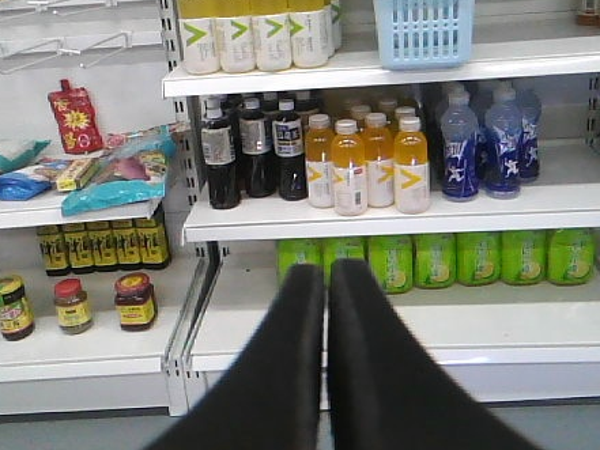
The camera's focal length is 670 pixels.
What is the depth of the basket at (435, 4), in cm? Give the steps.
True size ~ 16.4 cm
Edges: (373, 9), (474, 1)
Size in the image = sqrt((474 - 373)**2 + (9 - 1)**2) = 101 px
Distance = focal length * true size / size in the image = 670 * 16.4 / 101 = 108.8 cm
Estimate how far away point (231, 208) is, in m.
1.378
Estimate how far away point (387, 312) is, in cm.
9.4
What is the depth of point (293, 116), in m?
1.346
